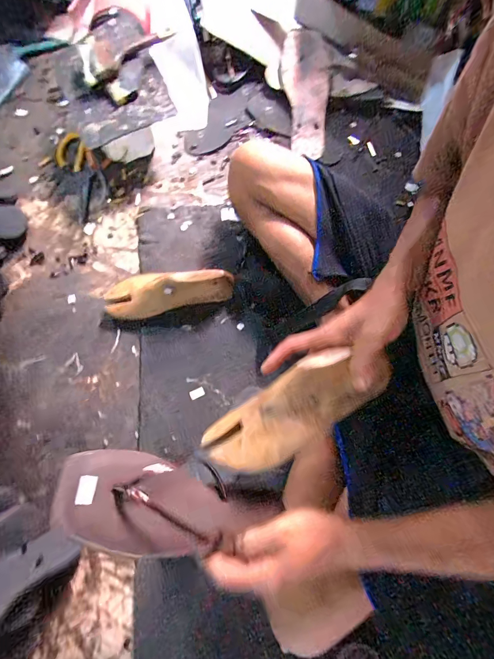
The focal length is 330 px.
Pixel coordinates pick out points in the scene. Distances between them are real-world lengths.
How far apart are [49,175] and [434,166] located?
718 mm

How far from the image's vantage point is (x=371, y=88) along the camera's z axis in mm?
681

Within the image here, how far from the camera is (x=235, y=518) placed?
0.35 metres

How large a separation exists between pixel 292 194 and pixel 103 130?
360 millimetres

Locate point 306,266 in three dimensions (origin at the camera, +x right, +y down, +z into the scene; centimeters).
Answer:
(9.3, -9.7, 50.7)

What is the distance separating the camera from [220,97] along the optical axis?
0.71 m

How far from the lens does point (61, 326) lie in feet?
1.98

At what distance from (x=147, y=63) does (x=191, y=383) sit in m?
0.59

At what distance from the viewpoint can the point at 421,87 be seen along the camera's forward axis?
0.67 metres

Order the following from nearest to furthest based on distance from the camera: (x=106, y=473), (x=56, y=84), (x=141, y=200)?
(x=106, y=473), (x=141, y=200), (x=56, y=84)

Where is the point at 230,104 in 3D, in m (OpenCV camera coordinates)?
(-0.035, -0.486, 0.705)

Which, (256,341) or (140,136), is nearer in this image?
(256,341)

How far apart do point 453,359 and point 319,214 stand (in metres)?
0.29

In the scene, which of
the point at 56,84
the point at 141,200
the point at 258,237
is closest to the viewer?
the point at 258,237

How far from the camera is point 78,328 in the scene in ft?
1.97

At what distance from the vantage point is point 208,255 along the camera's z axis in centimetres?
62.2

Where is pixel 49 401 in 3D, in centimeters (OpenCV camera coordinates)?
(-35.4, 12.8, 58.3)

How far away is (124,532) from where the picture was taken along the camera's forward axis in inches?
12.06

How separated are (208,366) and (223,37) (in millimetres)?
682

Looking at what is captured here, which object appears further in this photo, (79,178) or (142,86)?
(79,178)

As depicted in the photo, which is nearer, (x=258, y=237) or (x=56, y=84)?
(x=258, y=237)

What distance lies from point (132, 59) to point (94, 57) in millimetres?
69

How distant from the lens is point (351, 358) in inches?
13.44
